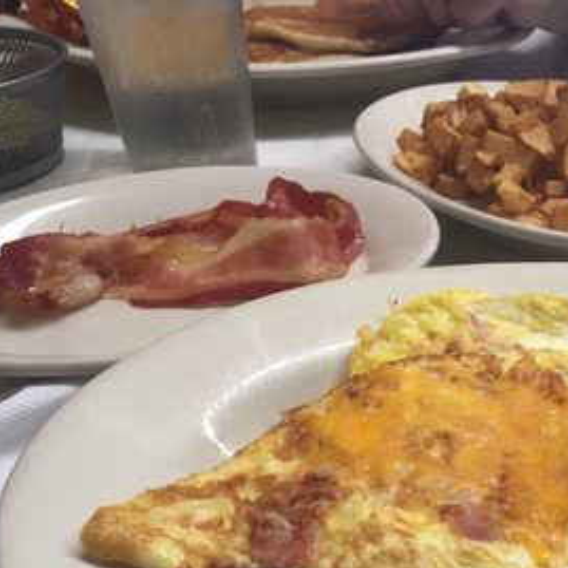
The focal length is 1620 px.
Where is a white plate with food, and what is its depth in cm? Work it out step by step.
Pixel: (360, 66)
Opposite edges: (72, 62), (528, 32)
Span in the image = sqrt((528 - 72)^2 + (62 - 32)^2) = 457 px
True span: about 25.3 cm
Distance = focal length * true span / span in the image = 1620 * 25.3 / 457 = 89.7 cm
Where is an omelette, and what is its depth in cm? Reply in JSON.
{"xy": [495, 495], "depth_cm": 53.7}
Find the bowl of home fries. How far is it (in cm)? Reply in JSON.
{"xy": [558, 167], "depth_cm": 75.9}
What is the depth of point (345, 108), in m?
0.94
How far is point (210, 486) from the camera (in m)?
0.54
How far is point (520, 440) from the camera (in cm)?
55.5
